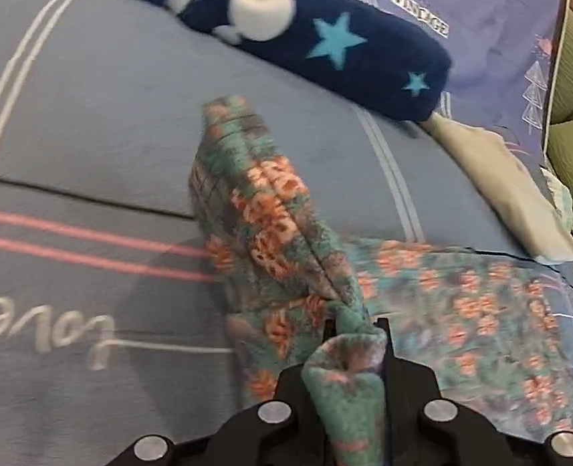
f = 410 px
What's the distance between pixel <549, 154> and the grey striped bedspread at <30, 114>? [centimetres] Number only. 136.0
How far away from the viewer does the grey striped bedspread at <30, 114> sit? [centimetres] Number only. 20.1
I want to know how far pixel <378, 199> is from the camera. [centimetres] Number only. 31.4
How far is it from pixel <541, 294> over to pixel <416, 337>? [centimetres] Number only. 22.6
